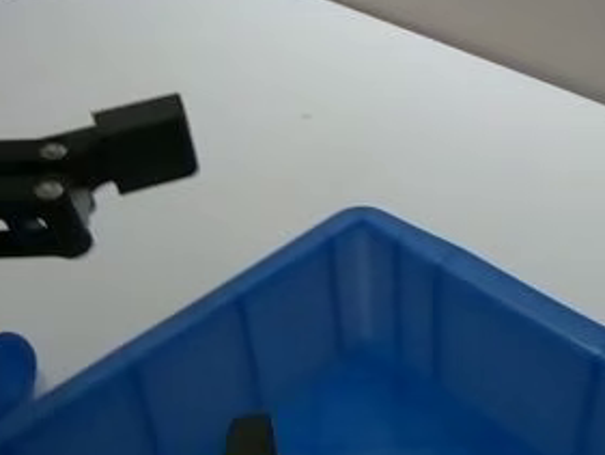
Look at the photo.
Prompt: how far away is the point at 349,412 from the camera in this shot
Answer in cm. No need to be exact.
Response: 36 cm

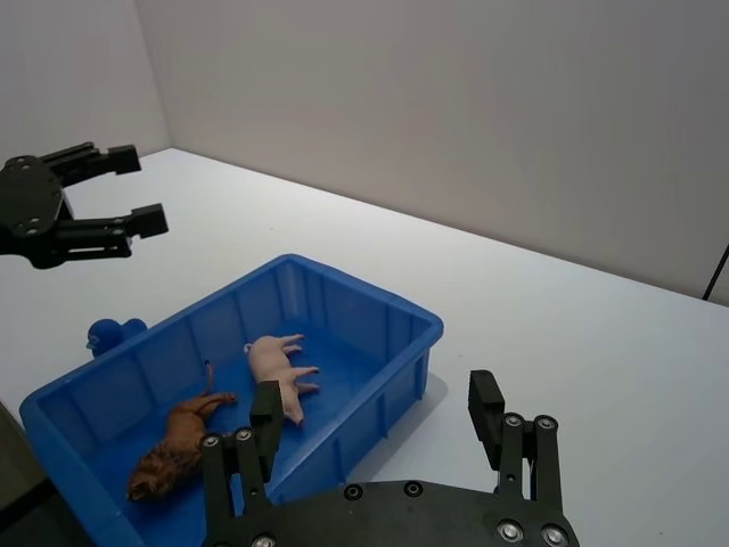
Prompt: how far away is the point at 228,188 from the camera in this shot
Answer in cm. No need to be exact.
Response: 74 cm

